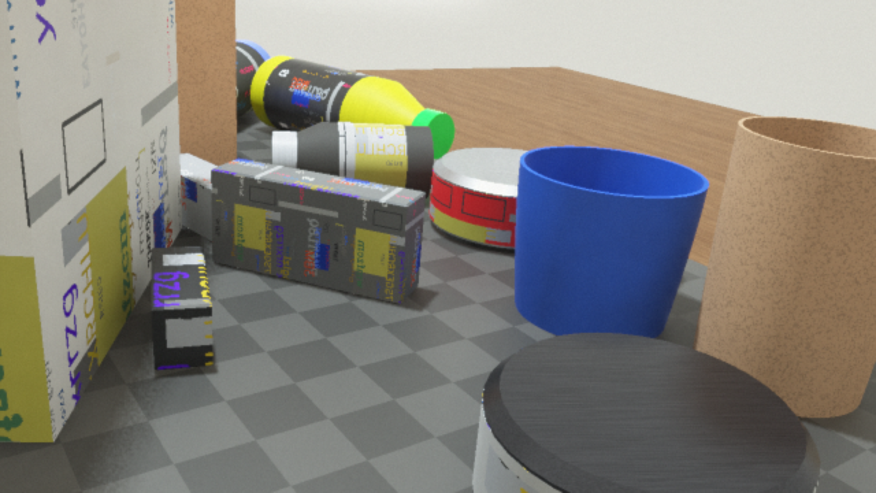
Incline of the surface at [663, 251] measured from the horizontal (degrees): 85
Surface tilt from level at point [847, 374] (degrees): 88
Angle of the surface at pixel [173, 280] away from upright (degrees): 90
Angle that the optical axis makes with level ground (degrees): 21
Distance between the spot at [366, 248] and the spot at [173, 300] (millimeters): 87
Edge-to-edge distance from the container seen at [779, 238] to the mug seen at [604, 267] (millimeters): 8
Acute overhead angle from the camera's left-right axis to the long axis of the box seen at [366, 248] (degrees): 19
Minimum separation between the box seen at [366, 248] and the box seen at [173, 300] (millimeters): 34
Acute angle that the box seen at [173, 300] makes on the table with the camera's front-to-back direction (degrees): 21
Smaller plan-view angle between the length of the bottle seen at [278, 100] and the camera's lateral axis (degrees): 41
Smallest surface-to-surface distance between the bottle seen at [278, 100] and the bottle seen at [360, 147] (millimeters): 14
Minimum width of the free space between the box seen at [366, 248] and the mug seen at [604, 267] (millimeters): 38
